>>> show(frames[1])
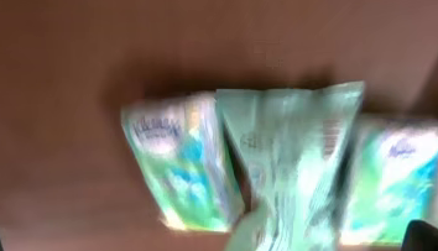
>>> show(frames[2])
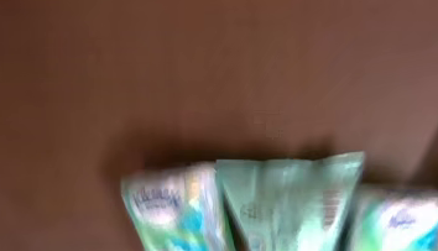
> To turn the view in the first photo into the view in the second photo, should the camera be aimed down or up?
up
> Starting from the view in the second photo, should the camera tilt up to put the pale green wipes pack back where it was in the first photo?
no
